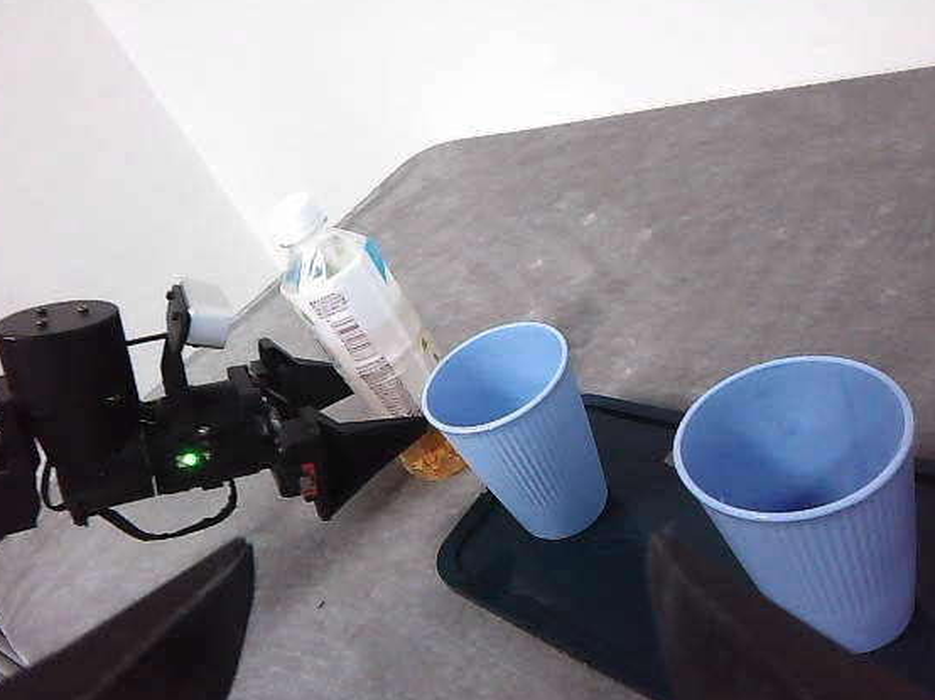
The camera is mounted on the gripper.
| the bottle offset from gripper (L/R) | 2.0 inches to the left |
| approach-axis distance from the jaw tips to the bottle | 11.9 inches |
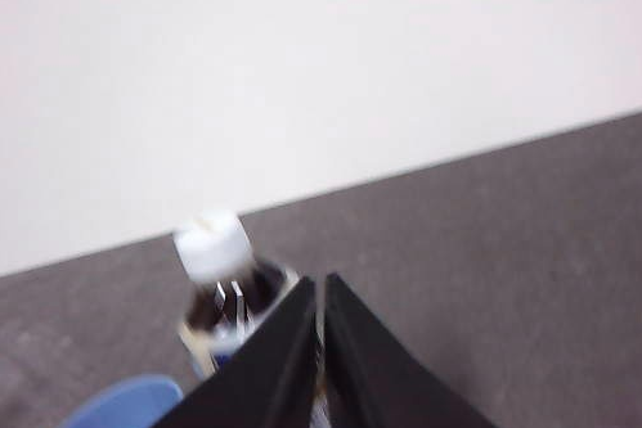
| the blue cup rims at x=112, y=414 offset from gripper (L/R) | 4.7 inches to the left |
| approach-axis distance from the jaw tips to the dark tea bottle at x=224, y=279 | 4.5 inches |
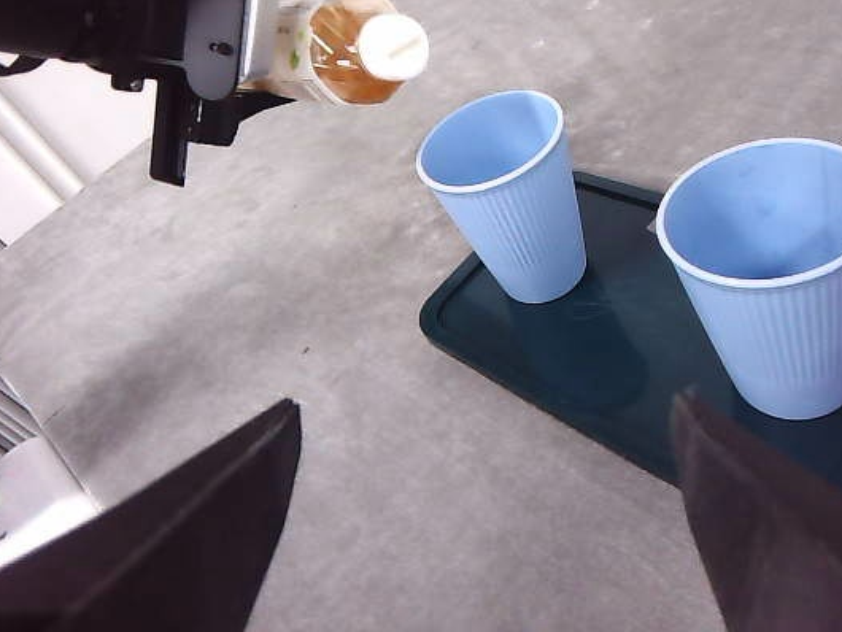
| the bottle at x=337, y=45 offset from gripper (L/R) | 2.4 inches to the left |
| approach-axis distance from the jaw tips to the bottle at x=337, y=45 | 8.0 inches |
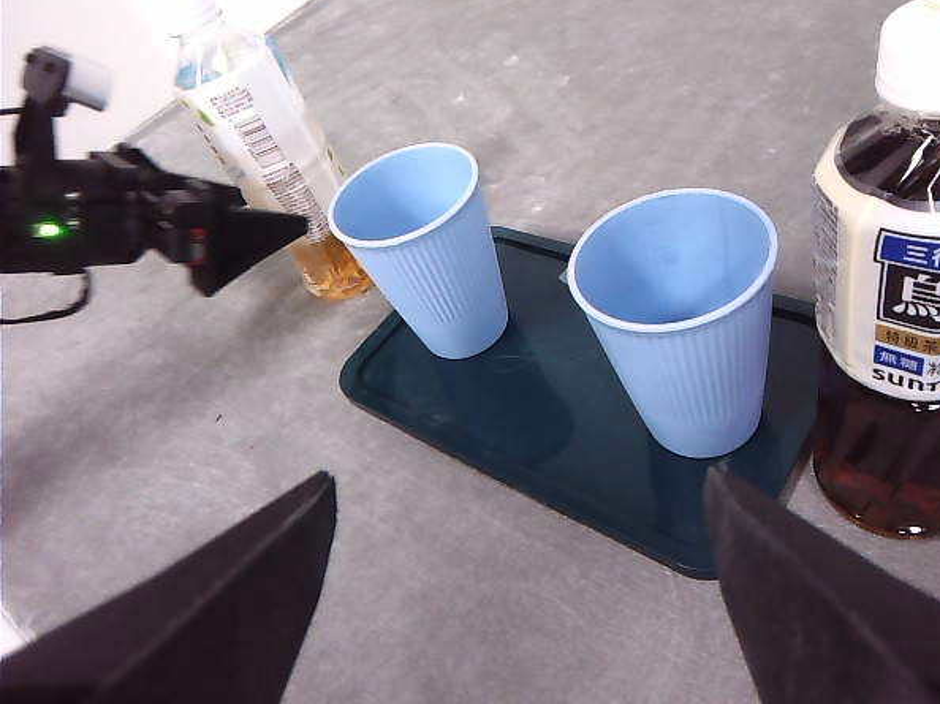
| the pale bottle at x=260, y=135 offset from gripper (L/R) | 5.5 inches to the left |
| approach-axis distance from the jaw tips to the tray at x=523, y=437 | 8.4 inches |
